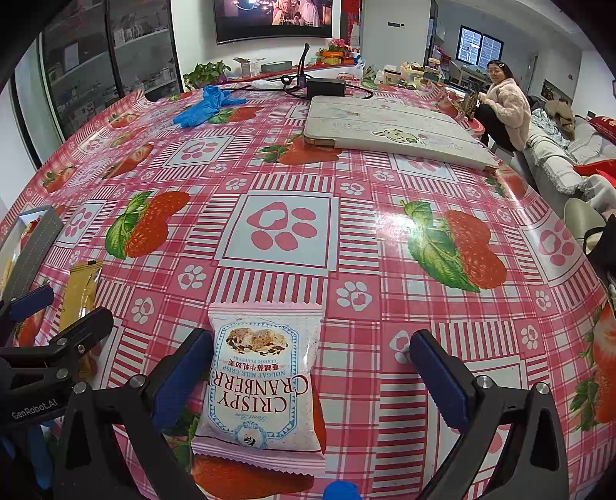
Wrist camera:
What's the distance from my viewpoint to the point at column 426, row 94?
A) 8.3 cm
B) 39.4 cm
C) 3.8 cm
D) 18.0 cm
B
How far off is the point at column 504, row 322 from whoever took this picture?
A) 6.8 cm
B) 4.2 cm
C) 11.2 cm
C
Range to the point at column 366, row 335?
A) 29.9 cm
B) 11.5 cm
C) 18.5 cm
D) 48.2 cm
B
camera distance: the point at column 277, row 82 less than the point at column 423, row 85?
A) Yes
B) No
A
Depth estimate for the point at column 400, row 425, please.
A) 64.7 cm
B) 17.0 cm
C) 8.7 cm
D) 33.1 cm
C
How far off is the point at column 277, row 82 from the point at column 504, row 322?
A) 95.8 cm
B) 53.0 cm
B
